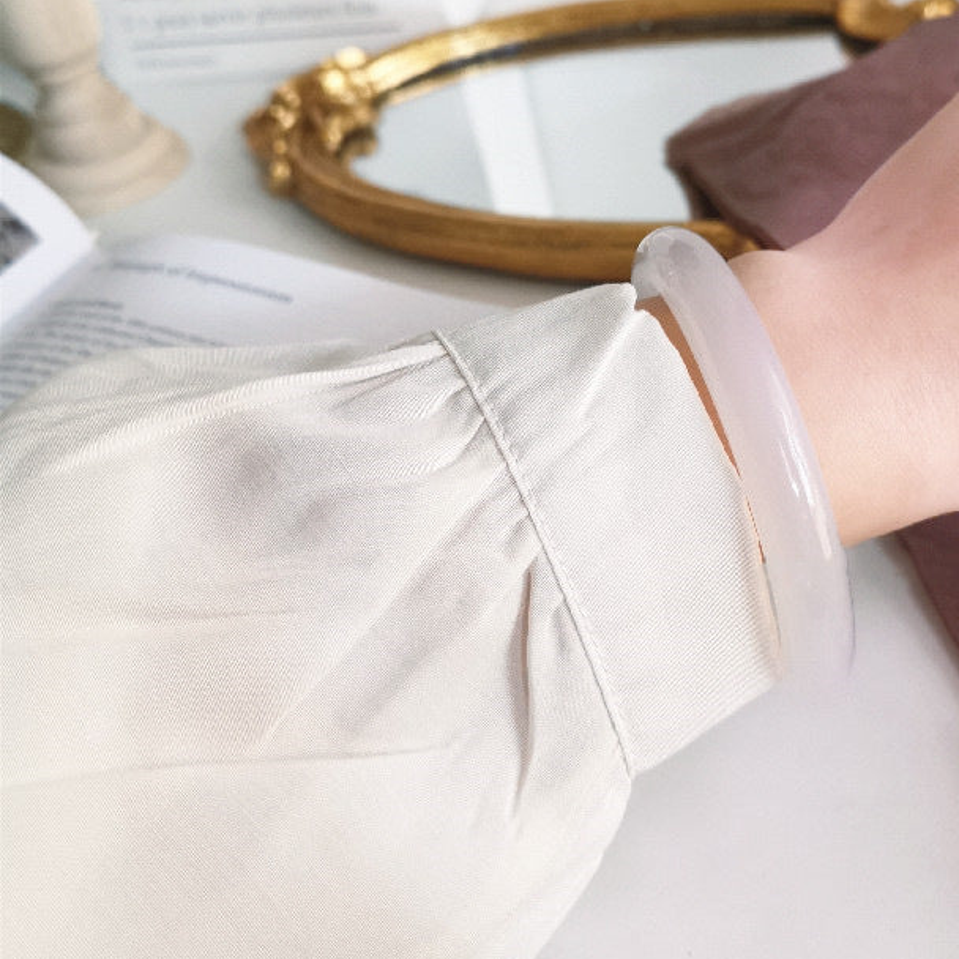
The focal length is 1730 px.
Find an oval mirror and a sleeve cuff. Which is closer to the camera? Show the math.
Oval mirror: at (549, 122), depth ≈ 46.1 cm
Sleeve cuff: at (628, 508), depth ≈ 28.6 cm
Compare the depths: 28.6 < 46.1
Answer: sleeve cuff
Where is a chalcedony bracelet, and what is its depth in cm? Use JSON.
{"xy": [761, 450], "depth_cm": 28.7}
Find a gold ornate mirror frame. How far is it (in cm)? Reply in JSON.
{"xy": [440, 59], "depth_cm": 48.2}
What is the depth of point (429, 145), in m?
0.46
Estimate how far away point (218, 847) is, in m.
0.26
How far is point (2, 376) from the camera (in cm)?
39.4
